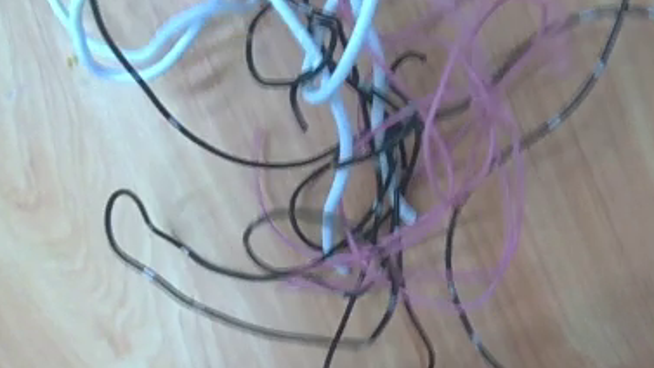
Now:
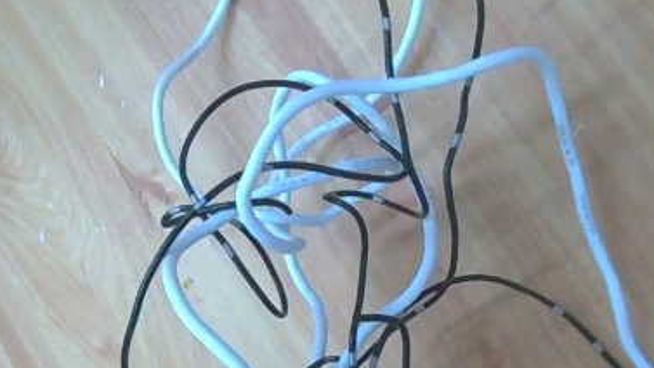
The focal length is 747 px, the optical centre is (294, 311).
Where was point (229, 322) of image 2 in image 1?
[115, 111]
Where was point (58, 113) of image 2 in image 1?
out of view
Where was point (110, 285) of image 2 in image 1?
out of view
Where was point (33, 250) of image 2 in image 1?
out of view
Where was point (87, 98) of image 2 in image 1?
out of view
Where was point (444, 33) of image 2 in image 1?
out of view
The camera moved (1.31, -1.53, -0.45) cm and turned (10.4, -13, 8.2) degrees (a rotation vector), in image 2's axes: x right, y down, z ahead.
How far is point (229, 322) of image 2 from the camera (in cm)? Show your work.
Same point in image 1: (115, 111)
Lens distortion: small
Without the rotation = (115, 111) rotated by (-10.4, 13, -8.2) degrees = (275, 269)
Parallax in y = 269 - 322 = -53 px
Pixels from centre = 269 - 311 = -42 px
Depth = (focal length × move down - pixels from centre × move ahead) / parallax = (747 × (-1.53) - (-42) × (-0.45)) / (-53) = (-1142.91 - 18.9) / (-53) = -1161.81 / (-53) = 21.9 cm
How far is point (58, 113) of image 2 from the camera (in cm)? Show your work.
Same point in image 1: out of view, so can't triangulate
Depth ≈ 23.5 cm
